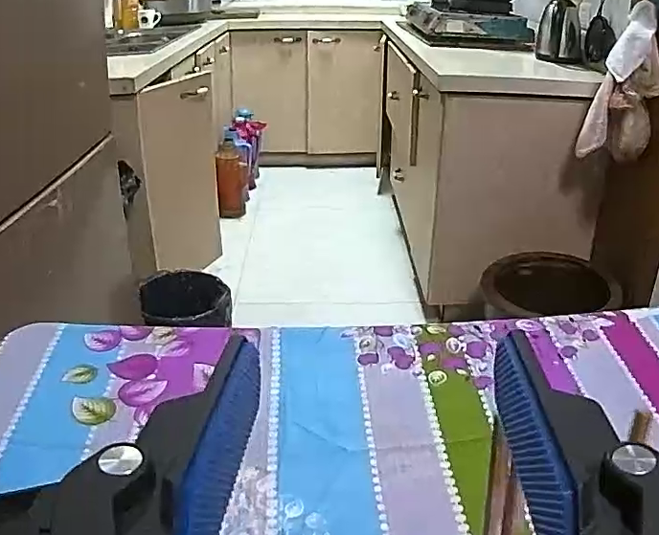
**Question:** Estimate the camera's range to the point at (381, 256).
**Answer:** 224.8 centimeters.

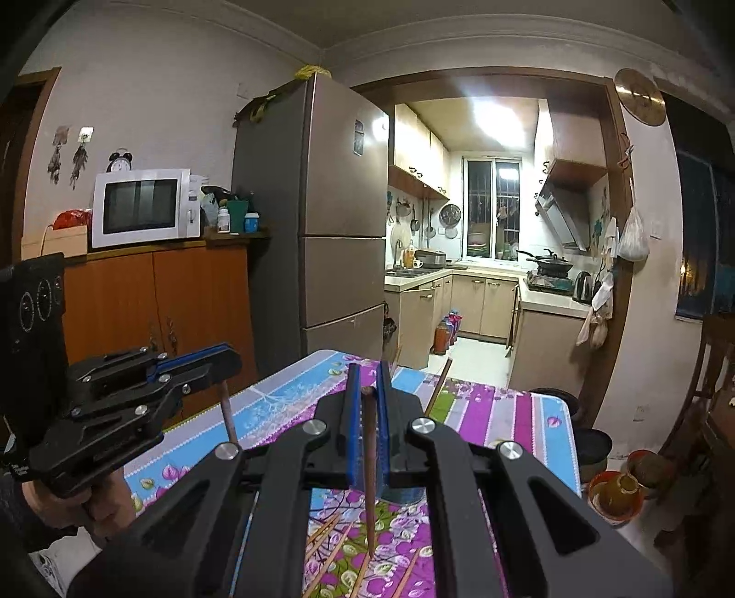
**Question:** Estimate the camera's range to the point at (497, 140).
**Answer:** 256.5 centimeters.

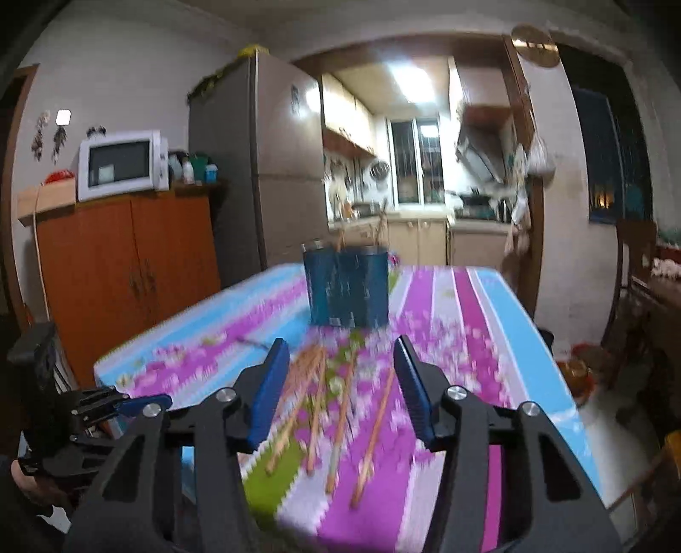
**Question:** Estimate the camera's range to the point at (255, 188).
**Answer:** 103.6 centimeters.

